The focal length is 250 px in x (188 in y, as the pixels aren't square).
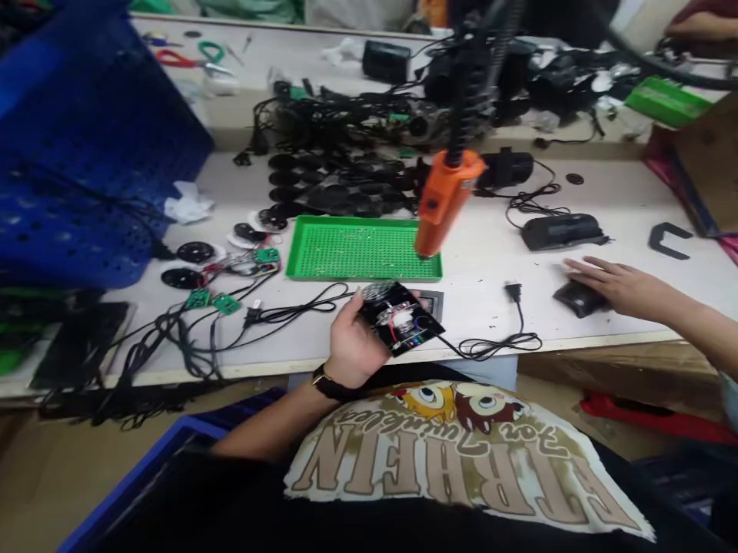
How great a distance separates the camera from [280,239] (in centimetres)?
48.0

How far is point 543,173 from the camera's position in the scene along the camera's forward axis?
1.600 feet

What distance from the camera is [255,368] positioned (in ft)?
1.280

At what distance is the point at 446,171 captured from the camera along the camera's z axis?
150mm

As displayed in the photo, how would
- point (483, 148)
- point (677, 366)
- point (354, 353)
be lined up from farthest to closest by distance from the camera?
1. point (483, 148)
2. point (677, 366)
3. point (354, 353)

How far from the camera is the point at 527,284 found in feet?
1.320

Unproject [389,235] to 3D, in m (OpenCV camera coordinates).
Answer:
(0.041, -0.098, 0.453)

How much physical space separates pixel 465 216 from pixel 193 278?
47.5 cm

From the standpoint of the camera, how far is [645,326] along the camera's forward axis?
343mm

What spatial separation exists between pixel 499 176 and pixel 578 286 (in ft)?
0.978

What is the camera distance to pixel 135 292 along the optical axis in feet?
1.505

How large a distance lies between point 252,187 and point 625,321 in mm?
764

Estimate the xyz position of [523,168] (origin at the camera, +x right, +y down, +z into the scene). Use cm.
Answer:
(29.1, -27.2, 42.3)

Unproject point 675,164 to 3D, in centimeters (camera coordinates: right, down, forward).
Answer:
(69.8, -34.5, 44.2)

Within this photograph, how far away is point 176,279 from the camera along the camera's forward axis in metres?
0.423

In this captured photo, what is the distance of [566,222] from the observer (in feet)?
1.188

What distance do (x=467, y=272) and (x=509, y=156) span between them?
0.281m

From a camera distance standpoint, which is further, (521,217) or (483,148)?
(483,148)

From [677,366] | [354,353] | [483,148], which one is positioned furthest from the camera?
[483,148]

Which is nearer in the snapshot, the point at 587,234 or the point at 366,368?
the point at 366,368

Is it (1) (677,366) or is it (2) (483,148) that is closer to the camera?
(1) (677,366)

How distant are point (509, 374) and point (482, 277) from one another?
259mm

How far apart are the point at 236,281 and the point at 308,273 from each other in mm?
109
